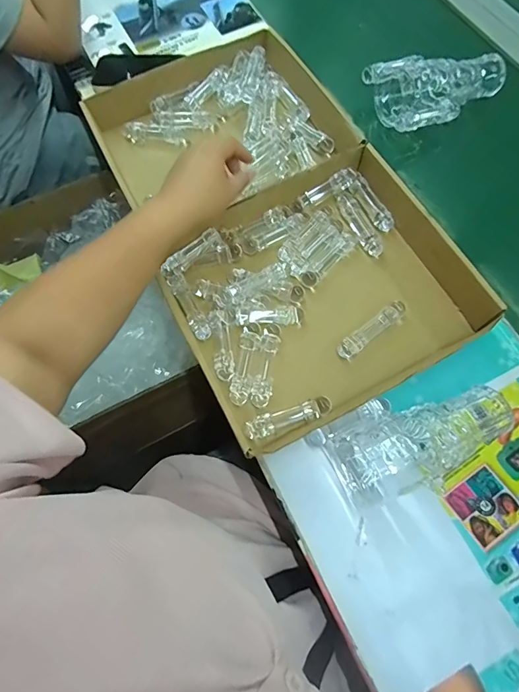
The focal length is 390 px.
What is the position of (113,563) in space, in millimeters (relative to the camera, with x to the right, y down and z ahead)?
(-84, 124, 227)

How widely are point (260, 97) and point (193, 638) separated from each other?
2.111ft

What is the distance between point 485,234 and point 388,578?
2.906 ft

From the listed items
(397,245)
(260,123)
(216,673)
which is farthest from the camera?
(260,123)

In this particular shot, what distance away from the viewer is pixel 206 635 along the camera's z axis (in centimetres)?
23.9

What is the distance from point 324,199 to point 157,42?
1.451 ft

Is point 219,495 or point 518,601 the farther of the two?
point 219,495

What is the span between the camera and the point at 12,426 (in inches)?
10.24

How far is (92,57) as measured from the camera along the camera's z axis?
668mm

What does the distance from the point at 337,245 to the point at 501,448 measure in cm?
29.7

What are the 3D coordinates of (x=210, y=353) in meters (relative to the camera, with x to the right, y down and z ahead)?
(-0.056, 0.009, 0.454)

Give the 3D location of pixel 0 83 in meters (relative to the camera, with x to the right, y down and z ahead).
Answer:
(-0.461, -0.468, 0.700)

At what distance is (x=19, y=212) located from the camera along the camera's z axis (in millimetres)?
707

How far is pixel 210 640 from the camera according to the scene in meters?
0.24

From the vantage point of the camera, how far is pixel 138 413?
0.60m

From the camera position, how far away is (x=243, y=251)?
20.01 inches

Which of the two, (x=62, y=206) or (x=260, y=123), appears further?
(x=62, y=206)

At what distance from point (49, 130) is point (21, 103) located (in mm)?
65

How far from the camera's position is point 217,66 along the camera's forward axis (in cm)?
58.7

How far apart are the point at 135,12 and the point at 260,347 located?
0.68 m

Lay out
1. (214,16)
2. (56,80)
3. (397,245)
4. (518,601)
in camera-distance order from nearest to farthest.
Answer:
(518,601), (397,245), (214,16), (56,80)

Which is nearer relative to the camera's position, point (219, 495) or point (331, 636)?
point (331, 636)

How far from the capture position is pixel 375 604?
15.20 inches
